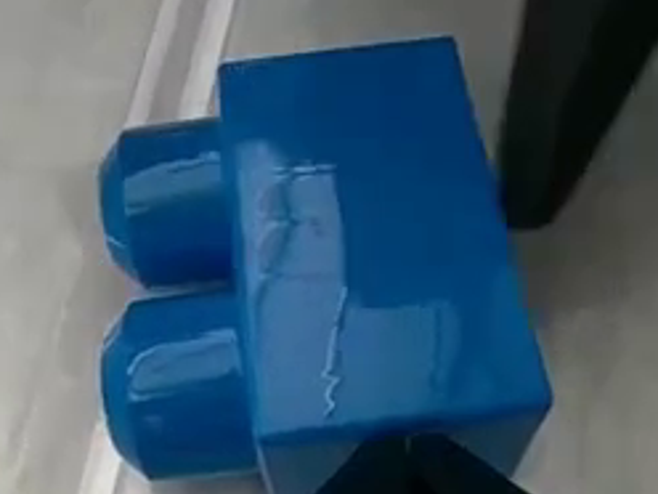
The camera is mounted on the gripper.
Say the depth of point [83, 378]. Measure in cm.
Answer: 14.0 centimeters
Depth of point [94, 136] from the viewer, in cm?
Answer: 16.8 centimeters
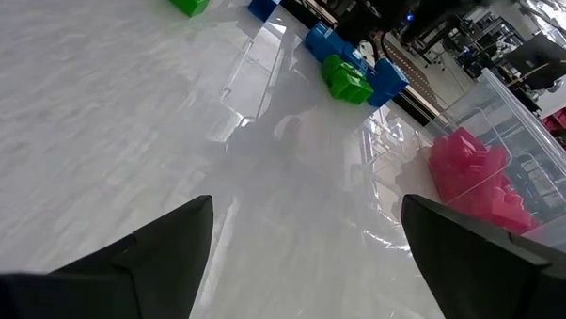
Say the depth of point [558, 23]. Measure in cm.
Answer: 394.3 centimeters
Depth of point [26, 146] from the viewer, in cm?
Answer: 15.6 centimeters
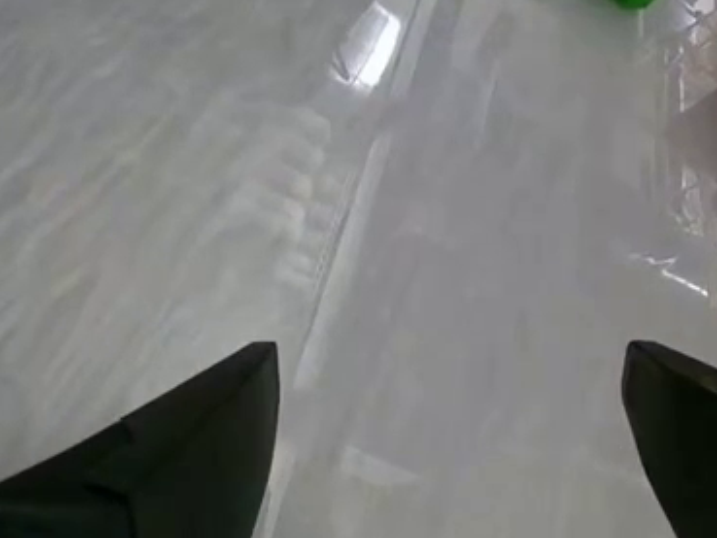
Say the depth of point [70, 208]. Measure in cm.
Answer: 17.3 centimeters
Depth of point [607, 127] from the viewer, in cm?
Answer: 31.2 centimeters
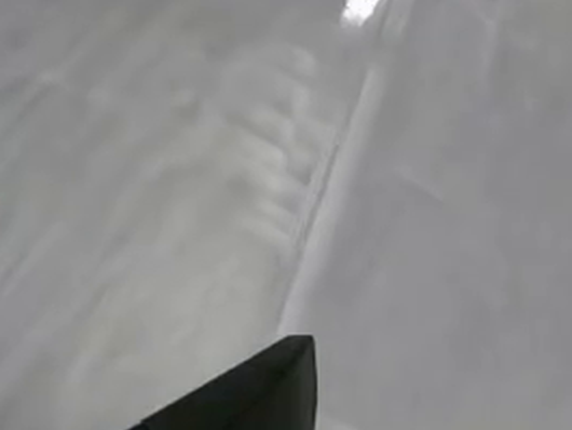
Say the depth of point [1, 251]. Measure in cm.
Answer: 16.7 centimeters
Depth of point [564, 204] from the viewer, in cm?
Answer: 24.9 centimeters
